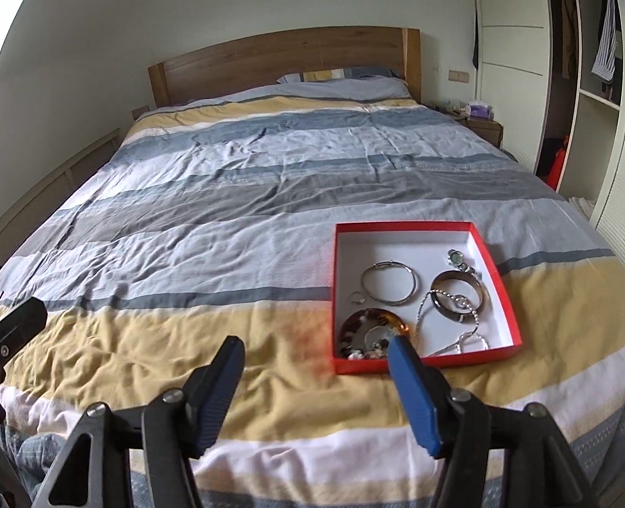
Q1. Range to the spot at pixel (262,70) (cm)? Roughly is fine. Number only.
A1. 153

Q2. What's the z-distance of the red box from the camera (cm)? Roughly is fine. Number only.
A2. 27

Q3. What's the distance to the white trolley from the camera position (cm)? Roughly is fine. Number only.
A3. white trolley not found

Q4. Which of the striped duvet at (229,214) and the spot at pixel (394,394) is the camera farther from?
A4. striped duvet at (229,214)

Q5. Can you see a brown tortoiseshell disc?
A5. yes

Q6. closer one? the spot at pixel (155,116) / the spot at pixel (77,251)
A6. spot at pixel (77,251)

